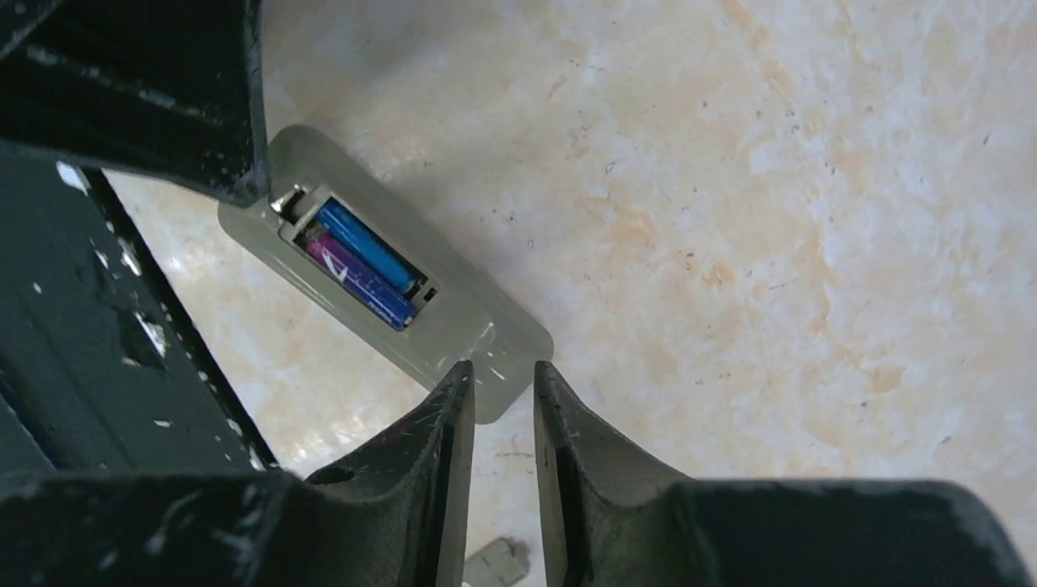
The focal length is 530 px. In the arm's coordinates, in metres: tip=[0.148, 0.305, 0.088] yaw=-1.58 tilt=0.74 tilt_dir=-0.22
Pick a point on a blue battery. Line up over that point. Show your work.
Blue battery: at (336, 219)
Where the gripper would land: (478, 329)
Offset right in the image ~ -0.050 m
Offset up in the image ~ 0.042 m
Image right, in the arm's axes = (cos(yaw), sin(yaw)) = (cos(-1.58), sin(-1.58)) = (-0.009, -1.000)
Image up, in the arm's axes = (-sin(yaw), cos(yaw)) = (1.000, -0.009)
Move = offset right * image right + offset up * image up = -0.050 * (-0.009, -1.000) + 0.042 * (1.000, -0.009) = (0.042, 0.050) m
Target = tip + move = (0.148, 0.305) + (0.042, 0.050) = (0.190, 0.355) m
Distance to move = sqrt(0.042**2 + 0.050**2) = 0.065 m
Already lined up (within 0.02 m)? 0.065 >= 0.02, so no
